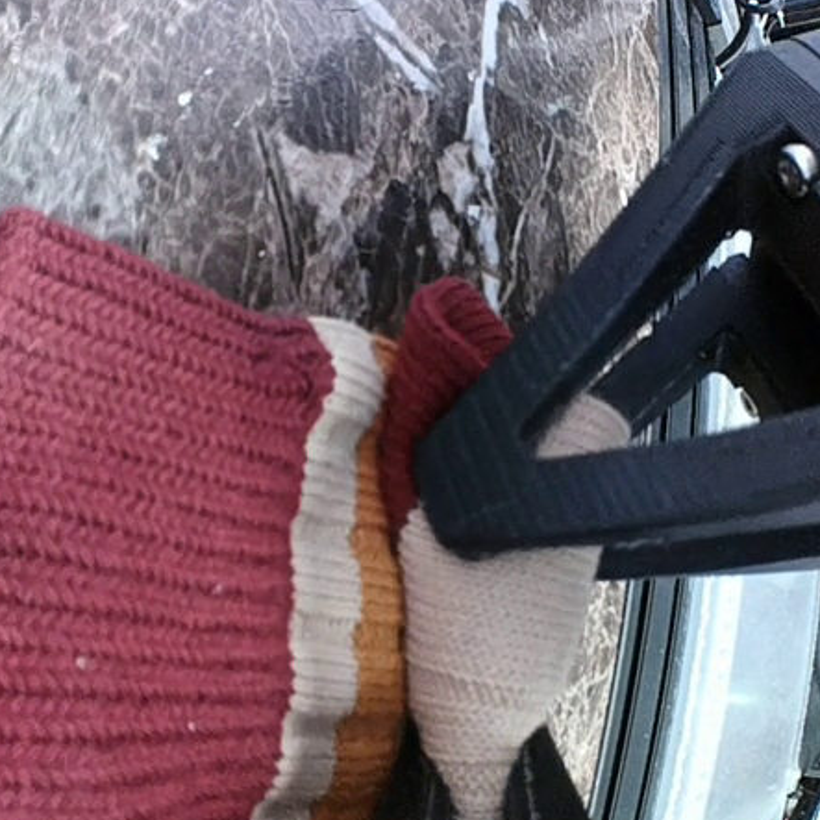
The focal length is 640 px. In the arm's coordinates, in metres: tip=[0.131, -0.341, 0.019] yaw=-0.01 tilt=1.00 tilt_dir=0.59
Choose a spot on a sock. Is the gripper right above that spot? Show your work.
Sock: at (476, 608)
Where the gripper would land: (422, 720)
Gap right in the image ≈ -0.013 m (as if seen from straight overhead; perspective puts the point's pixel right of the landing spot)
Gap up in the image ≈ 0.026 m
Image right, in the arm's axes = (cos(yaw), sin(yaw)) = (cos(-0.01), sin(-0.01)) = (1.000, -0.010)
Image up, in the arm's axes = (-sin(yaw), cos(yaw)) = (0.010, 1.000)
Move = gap right × image right + gap up × image up = -0.013 × (1.000, -0.010) + 0.026 × (0.010, 1.000) = (-0.013, 0.026) m
New position = tip + move = (0.131, -0.341) + (-0.013, 0.026) = (0.118, -0.315) m
Length of the move = √((-0.013)² + 0.026²) = 0.029 m
Lined up (within 0.02 m)? 0.029 ≥ 0.02, so no
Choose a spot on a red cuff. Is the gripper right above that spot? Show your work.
Red cuff: at (110, 571)
Where the gripper would land: (422, 720)
Gap right in the image ≈ -0.054 m
Gap up in the image ≈ 0.034 m
Image right, in the arm's axes = (cos(yaw), sin(yaw)) = (cos(-0.01), sin(-0.01)) = (1.000, -0.010)
Image up, in the arm's axes = (-sin(yaw), cos(yaw)) = (0.010, 1.000)
Move = gap right × image right + gap up × image up = -0.054 × (1.000, -0.010) + 0.034 × (0.010, 1.000) = (-0.054, 0.035) m
New position = tip + move = (0.131, -0.341) + (-0.054, 0.035) = (0.077, -0.306) m
Length of the move = √((-0.054)² + 0.035²) = 0.064 m
Lined up (within 0.02 m)? 0.064 ≥ 0.02, so no
